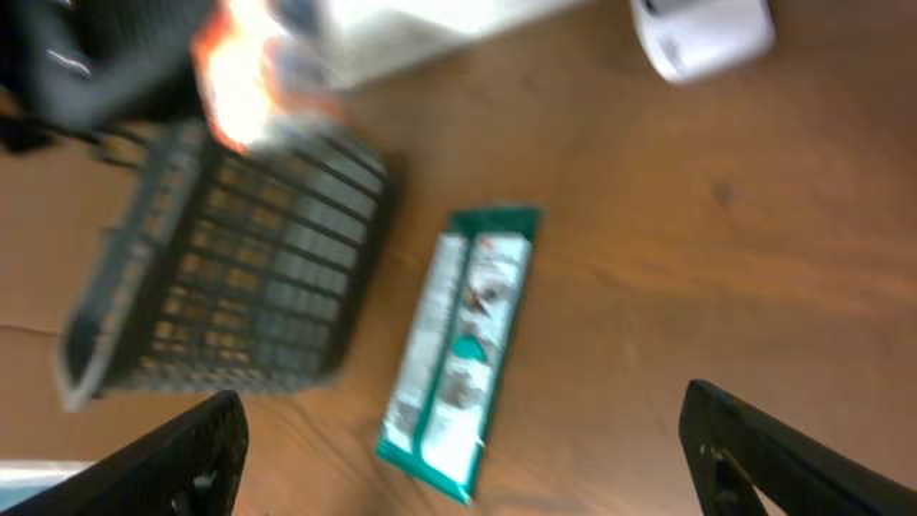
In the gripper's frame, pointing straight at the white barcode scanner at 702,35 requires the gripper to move up.
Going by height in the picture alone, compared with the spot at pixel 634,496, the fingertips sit higher.
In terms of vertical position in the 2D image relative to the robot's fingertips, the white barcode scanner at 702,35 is further up.
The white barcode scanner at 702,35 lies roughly 16 inches from the fingertips.
